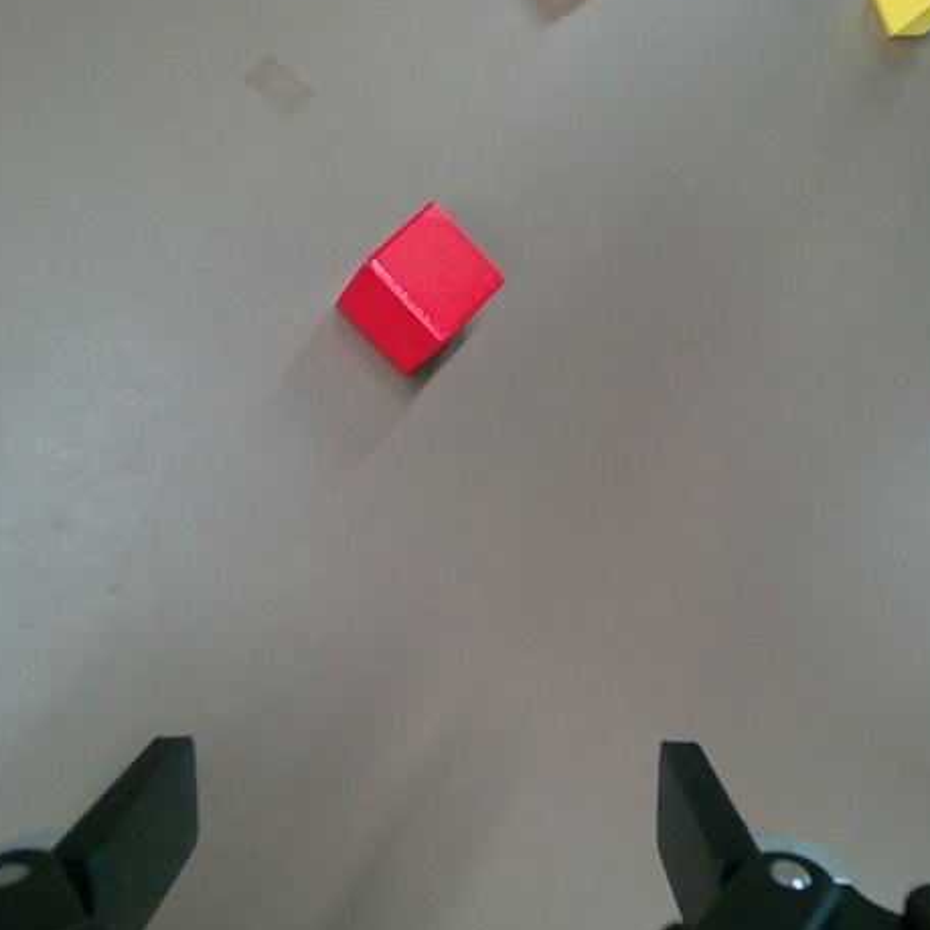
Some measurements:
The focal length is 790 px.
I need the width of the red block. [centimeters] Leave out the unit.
6.5
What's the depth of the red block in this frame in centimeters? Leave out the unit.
34.2
